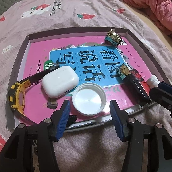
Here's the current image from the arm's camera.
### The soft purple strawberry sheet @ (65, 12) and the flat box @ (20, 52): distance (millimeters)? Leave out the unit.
269

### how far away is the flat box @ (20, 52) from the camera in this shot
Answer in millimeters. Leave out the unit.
160

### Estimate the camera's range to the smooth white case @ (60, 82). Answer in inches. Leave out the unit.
5.5

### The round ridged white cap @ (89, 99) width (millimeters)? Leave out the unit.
51

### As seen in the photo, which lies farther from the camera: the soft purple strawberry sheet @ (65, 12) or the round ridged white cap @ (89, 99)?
soft purple strawberry sheet

